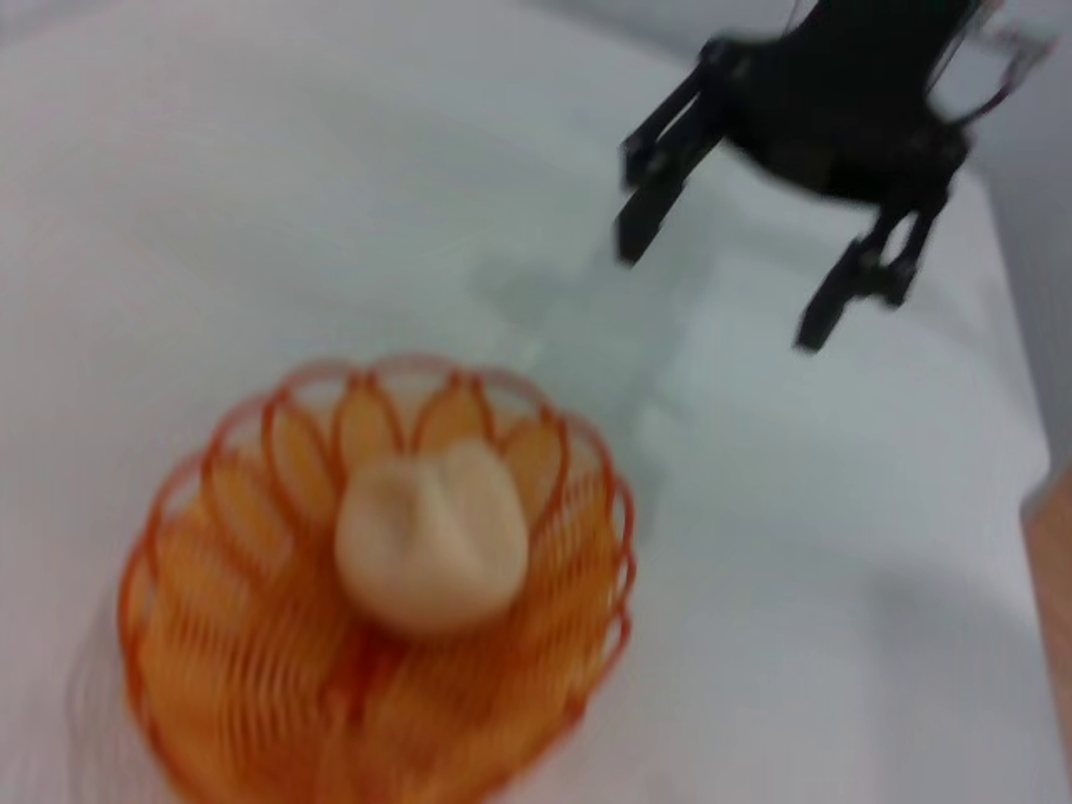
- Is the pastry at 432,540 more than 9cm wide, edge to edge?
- No.
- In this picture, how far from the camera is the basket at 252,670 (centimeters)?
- 27.7cm or so.
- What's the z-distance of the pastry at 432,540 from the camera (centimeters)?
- The depth is 28.0cm.
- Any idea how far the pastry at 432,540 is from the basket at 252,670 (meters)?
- It comes to 0.060m.
